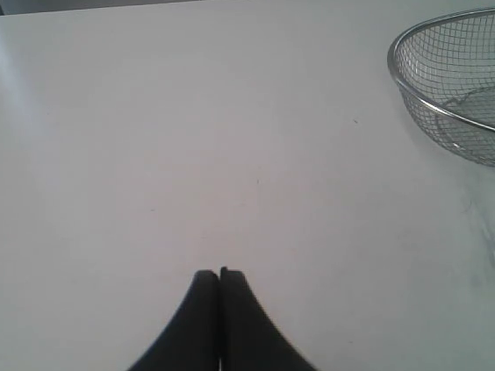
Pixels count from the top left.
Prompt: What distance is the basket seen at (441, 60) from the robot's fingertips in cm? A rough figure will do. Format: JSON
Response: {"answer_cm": 43}

